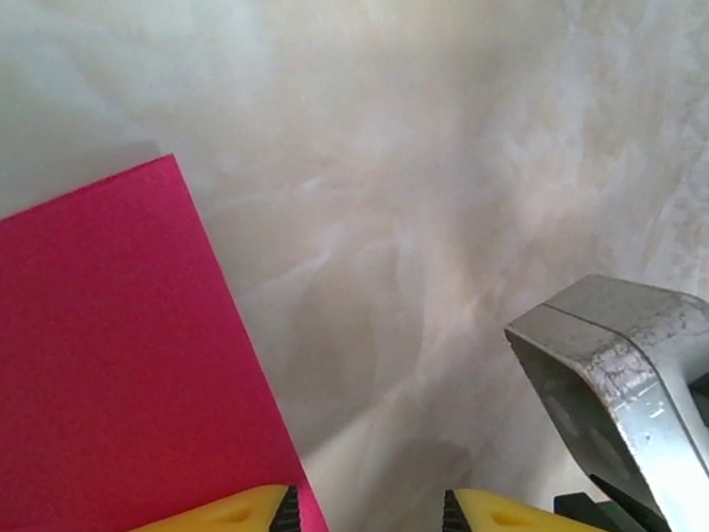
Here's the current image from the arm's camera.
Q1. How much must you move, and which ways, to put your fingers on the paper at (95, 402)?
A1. 0.035 meters left, 0.030 meters up and 0.011 meters back to reach the paper.

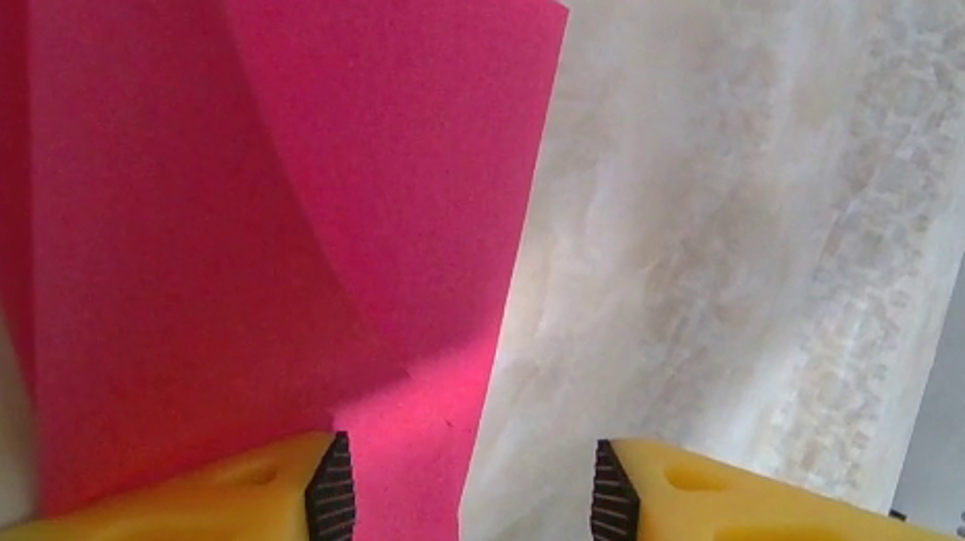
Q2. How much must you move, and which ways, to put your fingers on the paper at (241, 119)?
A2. 0.021 meters left, 0.044 meters up and 0.001 meters back to reach the paper at (241, 119).

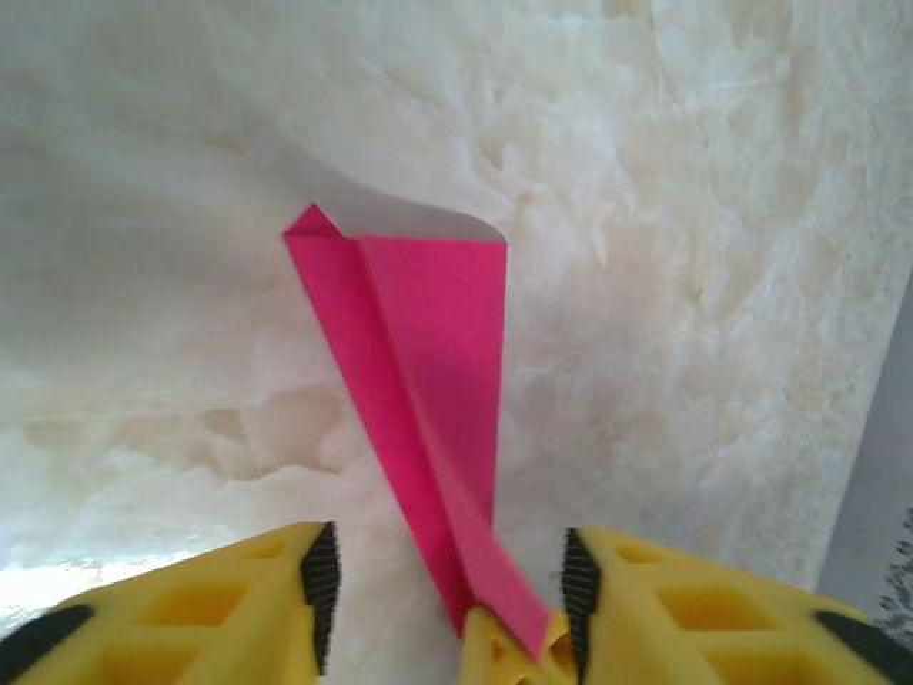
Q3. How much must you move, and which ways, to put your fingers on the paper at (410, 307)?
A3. 0.013 meters left, 0.007 meters up and 0.092 meters forward to reach the paper.

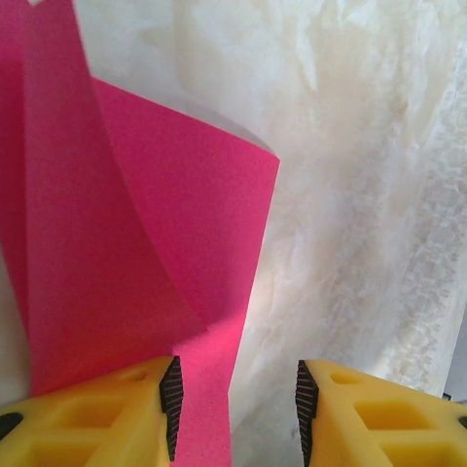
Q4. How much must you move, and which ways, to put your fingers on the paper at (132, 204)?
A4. 0.021 meters left, 0.045 meters up and 0.001 meters forward to reach the paper at (132, 204).

